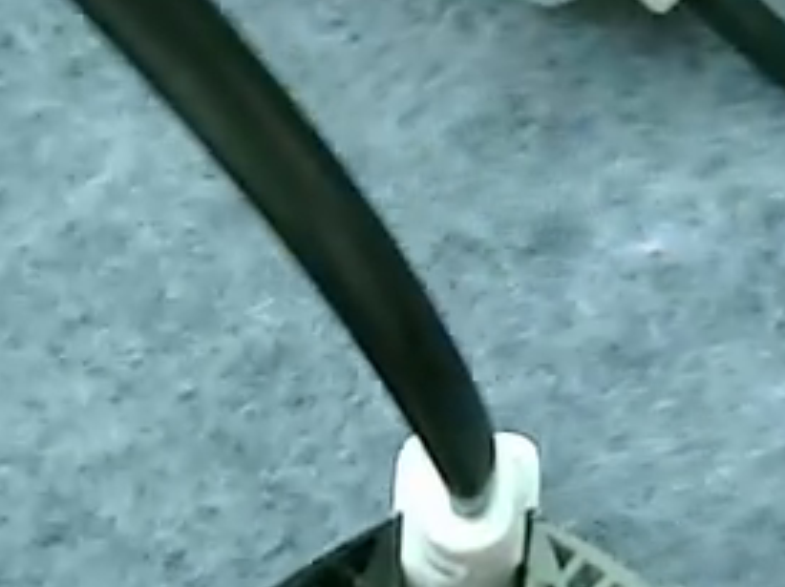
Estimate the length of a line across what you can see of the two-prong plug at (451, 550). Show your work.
Physical span ≈ 1.2 cm
Opposite edges: (401, 548), (521, 553)
Span in pixels = sqrt((521 - 401)^2 + (553 - 548)^2) = 120 px
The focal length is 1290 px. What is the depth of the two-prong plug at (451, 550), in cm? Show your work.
Distance = focal length * physical span / span in pixels = 1290 * 1.2 / 120 = 12.9 cm
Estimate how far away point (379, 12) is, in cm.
13.4
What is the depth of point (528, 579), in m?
0.124
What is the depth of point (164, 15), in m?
0.076
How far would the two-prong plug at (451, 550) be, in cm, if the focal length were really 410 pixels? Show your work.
Distance = focal length * physical span / span in pixels = 410 * 1.2 / 120 = 4.1 cm
